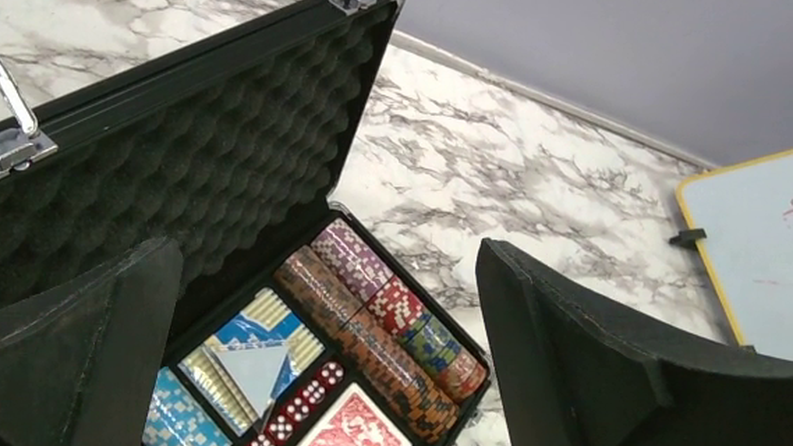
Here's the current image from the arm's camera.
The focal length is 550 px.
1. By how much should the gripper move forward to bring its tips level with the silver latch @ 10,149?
approximately 1.8 in
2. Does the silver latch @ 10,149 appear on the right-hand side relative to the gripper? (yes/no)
no
